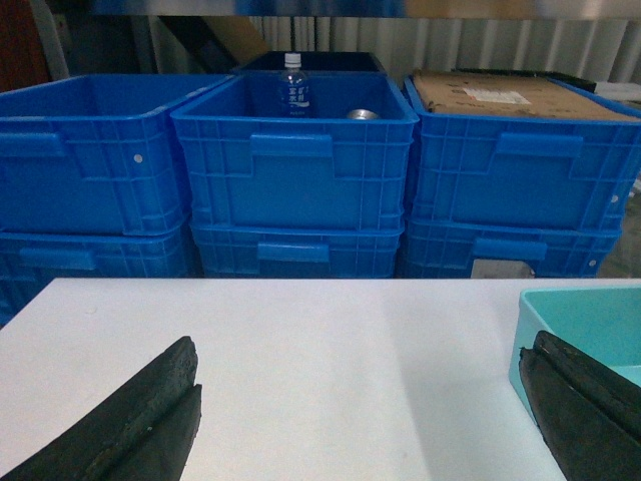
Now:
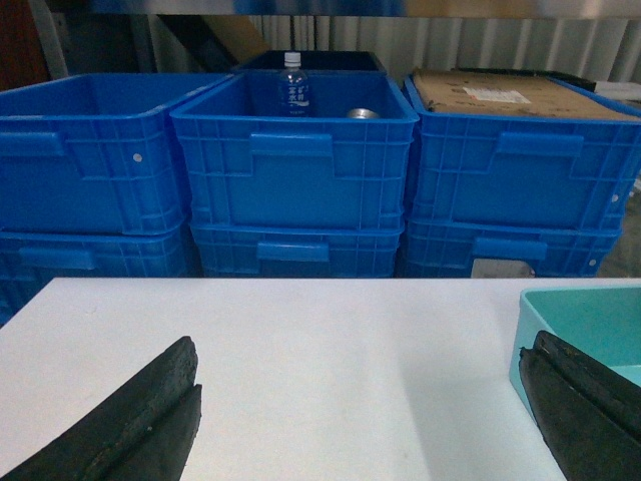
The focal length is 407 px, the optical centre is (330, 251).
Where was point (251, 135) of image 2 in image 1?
[252, 136]
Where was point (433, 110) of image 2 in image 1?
[432, 111]
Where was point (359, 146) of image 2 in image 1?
[359, 147]
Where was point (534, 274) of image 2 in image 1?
[534, 274]
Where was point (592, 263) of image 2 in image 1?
[592, 263]
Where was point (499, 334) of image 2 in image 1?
[499, 334]
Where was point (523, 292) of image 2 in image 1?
[522, 292]
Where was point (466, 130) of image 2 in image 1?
[466, 131]
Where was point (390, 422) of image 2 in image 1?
[390, 422]
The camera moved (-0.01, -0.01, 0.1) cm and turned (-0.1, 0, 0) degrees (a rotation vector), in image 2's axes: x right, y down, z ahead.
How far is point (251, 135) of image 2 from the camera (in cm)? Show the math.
Match in image 1: (252, 136)
Lens distortion: small
Corrected for the turn = (252, 136) rotated by (0.1, 0, 0) degrees = (252, 135)
Disparity in x = 252 - 251 = 1 px, too small to triangulate
Estimated depth ≈ 50.1 cm
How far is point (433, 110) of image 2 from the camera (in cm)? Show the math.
Match in image 1: (432, 111)
Lens distortion: small
Corrected for the turn = (432, 111) rotated by (0.1, 0, 0) degrees = (432, 110)
Disparity in x = 432 - 433 = -1 px, too small to triangulate
Estimated depth ≈ 55.8 cm
